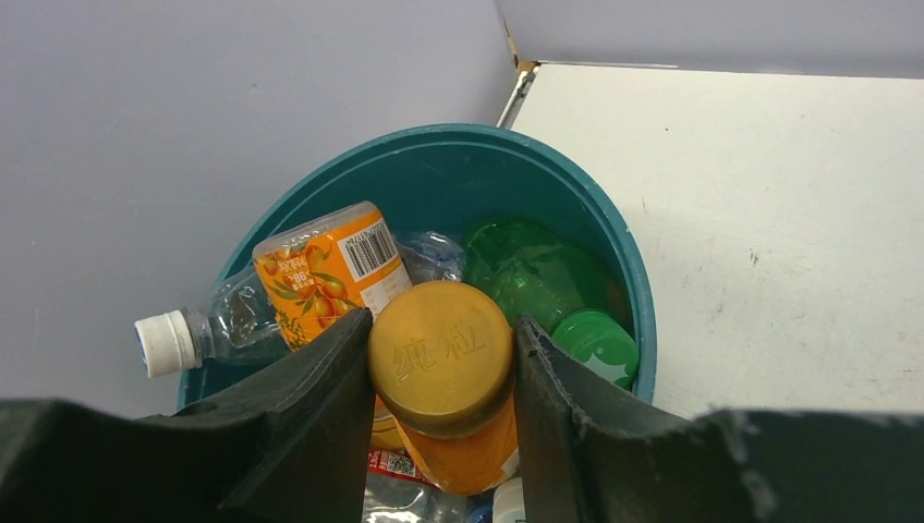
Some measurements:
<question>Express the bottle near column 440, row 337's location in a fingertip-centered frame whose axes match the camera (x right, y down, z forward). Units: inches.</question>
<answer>(0.0, 0.0, -1.2)</answer>
